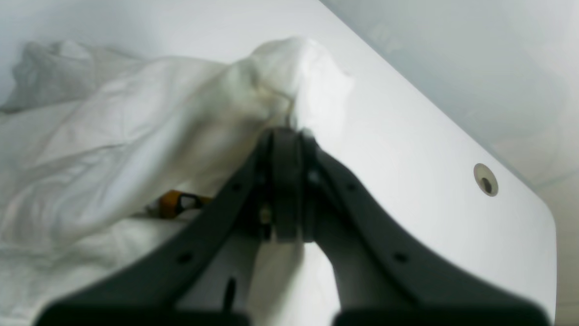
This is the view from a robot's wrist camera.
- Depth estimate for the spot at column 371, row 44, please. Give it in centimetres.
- About 58.8 cm
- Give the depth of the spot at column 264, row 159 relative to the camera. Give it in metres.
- About 0.099 m
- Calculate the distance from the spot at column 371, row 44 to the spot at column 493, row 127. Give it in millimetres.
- About 339 mm
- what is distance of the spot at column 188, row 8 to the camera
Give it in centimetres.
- About 38.1 cm
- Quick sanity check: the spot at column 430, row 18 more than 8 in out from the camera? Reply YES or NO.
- YES
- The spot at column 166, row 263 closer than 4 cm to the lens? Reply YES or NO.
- NO
